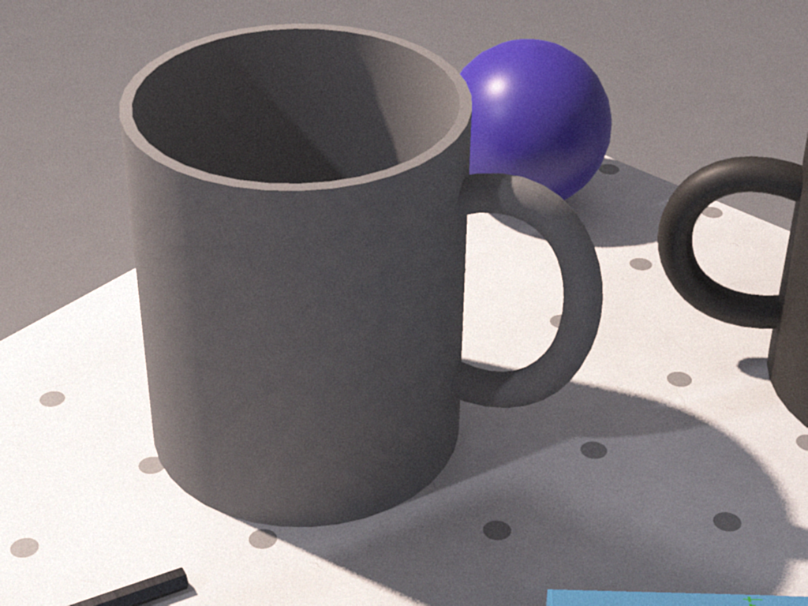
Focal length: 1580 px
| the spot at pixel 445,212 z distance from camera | 38.0cm |
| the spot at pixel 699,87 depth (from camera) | 260.9cm |
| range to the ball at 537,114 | 50.3cm |
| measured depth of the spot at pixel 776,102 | 257.1cm |
